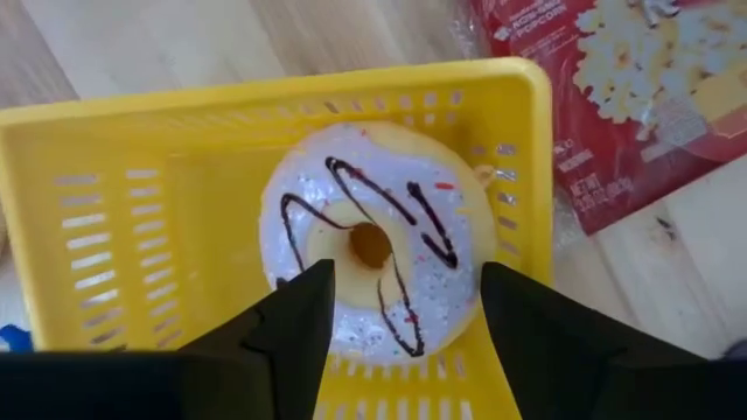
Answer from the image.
Input: The white-iced donut at <379, 252>, left or right of the fingertips, and how much?
Output: 0.9 cm left
Input: Along the line the hand is pointing, how far ahead of the fingertips does the white-iced donut at <379, 252> lie?
Output: 2.2 cm
Input: how far should the hand go to the side and up or down to be in front of the red packet at <618, 81>
Output: 7.1 cm right, 5.2 cm up
